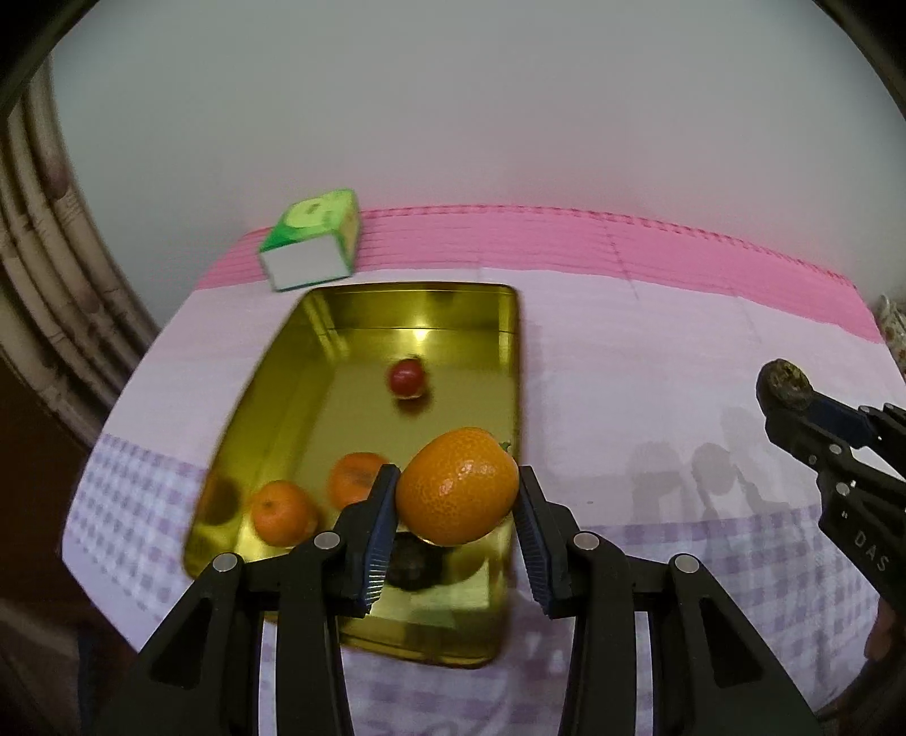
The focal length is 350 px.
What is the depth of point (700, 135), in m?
0.284
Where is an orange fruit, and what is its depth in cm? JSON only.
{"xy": [457, 489], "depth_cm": 9.5}
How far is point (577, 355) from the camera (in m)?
0.265
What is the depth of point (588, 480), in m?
0.201
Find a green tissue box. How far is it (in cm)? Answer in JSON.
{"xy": [312, 244], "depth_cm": 32.1}
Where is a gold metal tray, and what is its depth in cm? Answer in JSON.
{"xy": [316, 402], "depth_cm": 25.4}
